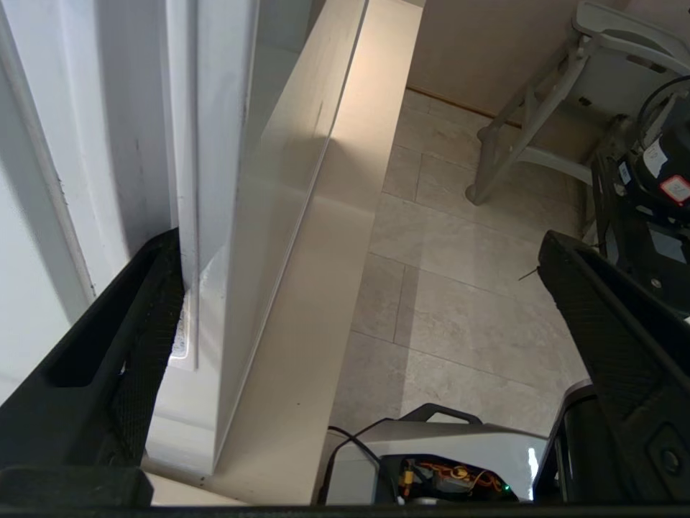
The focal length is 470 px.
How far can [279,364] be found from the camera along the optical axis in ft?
1.166

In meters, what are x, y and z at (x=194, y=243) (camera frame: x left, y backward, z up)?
(0.040, -0.125, 0.004)

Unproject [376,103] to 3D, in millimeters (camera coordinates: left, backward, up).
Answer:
(-39, -610, 199)

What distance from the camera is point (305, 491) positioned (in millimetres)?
305

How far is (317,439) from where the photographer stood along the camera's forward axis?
12.92 inches

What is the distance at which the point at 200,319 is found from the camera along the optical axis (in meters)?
0.156

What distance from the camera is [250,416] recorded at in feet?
1.065

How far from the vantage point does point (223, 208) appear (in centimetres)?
11.7

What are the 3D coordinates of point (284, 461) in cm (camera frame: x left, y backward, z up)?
(4.1, -31.3, -13.6)

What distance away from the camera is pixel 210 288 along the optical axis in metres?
0.141

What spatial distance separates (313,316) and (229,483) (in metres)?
0.142

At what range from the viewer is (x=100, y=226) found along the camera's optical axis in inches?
4.75

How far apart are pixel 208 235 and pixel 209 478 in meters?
0.229

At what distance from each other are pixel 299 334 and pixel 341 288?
6.1 cm

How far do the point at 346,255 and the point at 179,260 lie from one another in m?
0.313

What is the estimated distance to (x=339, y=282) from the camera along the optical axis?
0.417 metres

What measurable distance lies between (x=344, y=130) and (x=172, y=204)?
1.517 feet

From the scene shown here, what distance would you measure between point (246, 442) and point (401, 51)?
2.006 ft
